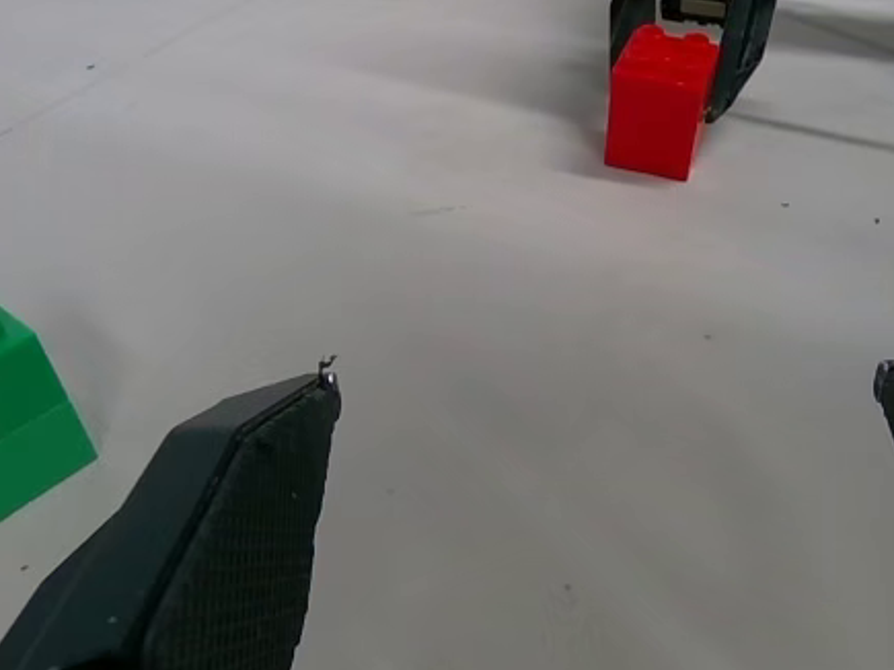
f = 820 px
1. How long is the red cube, as best you can tell?
a. 2.2 cm
b. 6.7 cm
c. 3.2 cm
d. 4.7 cm
d
2. Determine whether the red cube is narrower than 2 cm.
a. No
b. Yes
a
